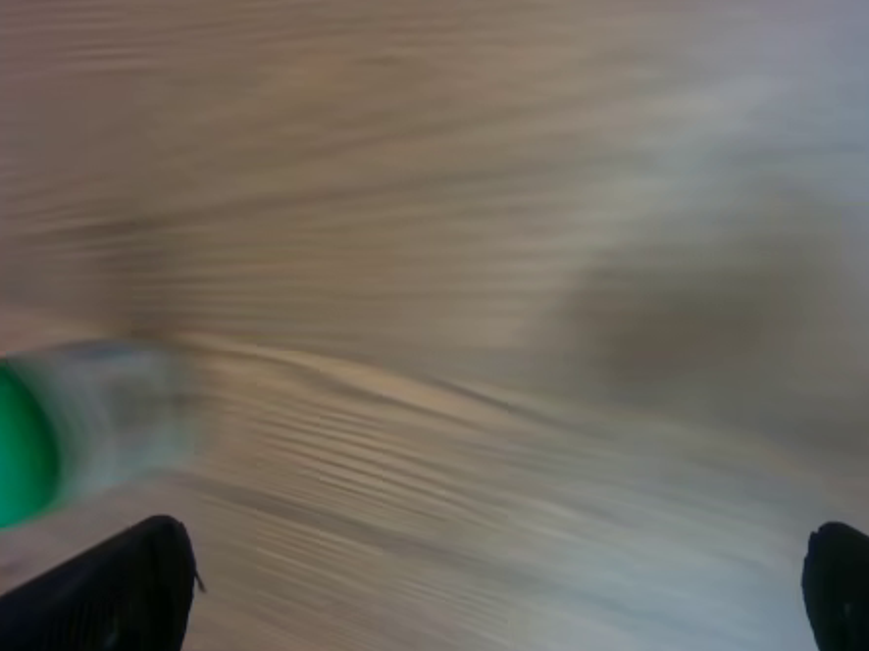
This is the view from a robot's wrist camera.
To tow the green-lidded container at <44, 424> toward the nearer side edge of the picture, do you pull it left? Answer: Yes
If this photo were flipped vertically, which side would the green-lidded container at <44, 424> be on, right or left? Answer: Left
